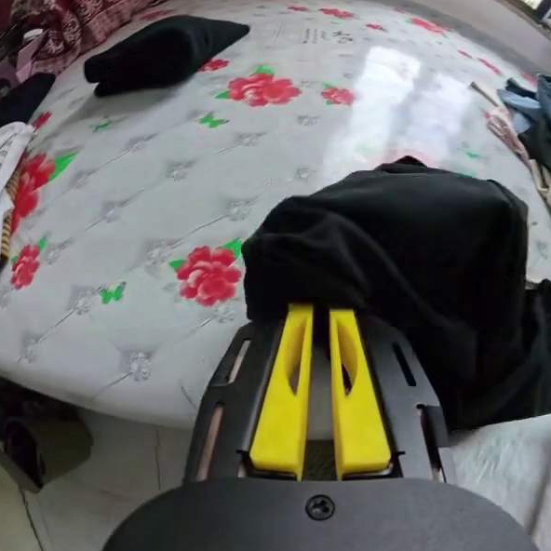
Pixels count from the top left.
In the real scene, the spot at pixel (x=460, y=101) and the spot at pixel (x=358, y=162) are separated by 0.470 m, point to point.
Between the spot at pixel (x=514, y=126) and the spot at pixel (x=109, y=337), the object deeper in the scene is the spot at pixel (x=514, y=126).
From the camera's viewpoint, the closer of the spot at pixel (x=358, y=162) and the spot at pixel (x=220, y=243) is the spot at pixel (x=220, y=243).
